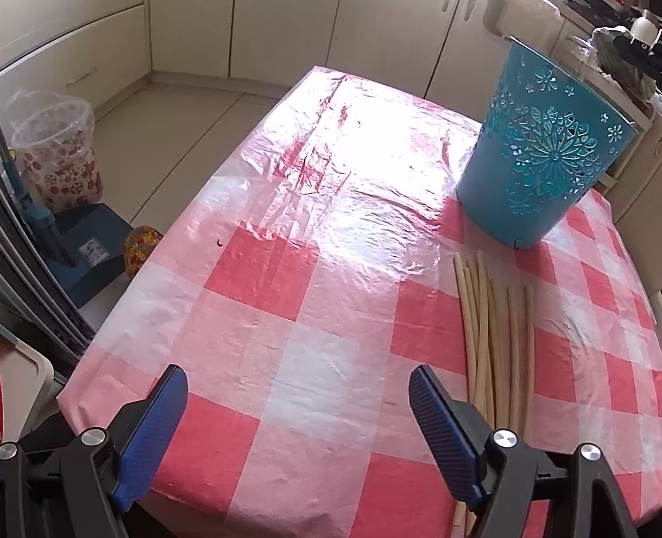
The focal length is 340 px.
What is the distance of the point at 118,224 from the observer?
0.690 metres

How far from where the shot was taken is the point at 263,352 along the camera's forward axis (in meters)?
0.163

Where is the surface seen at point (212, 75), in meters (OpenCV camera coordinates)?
(-0.453, -0.788, 1.122)

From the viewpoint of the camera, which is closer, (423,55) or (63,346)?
(63,346)

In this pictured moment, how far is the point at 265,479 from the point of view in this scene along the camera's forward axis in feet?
0.406

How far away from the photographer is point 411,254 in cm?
23.4

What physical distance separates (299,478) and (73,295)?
0.622 metres

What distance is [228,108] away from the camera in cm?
110.9

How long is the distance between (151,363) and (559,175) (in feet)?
0.954

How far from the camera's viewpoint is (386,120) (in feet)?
1.150

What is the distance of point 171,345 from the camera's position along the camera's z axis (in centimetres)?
15.0

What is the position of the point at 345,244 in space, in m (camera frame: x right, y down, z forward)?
(0.009, -0.016, 0.223)

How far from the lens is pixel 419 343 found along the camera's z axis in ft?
0.625

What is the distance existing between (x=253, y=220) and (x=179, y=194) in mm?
721

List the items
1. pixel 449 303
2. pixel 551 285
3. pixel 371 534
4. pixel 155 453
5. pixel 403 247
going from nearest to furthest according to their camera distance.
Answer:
1. pixel 155 453
2. pixel 371 534
3. pixel 449 303
4. pixel 403 247
5. pixel 551 285

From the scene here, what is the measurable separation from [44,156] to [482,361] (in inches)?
33.05

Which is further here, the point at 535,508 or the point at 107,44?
the point at 107,44

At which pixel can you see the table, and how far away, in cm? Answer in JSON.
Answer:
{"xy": [277, 276], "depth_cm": 19.4}
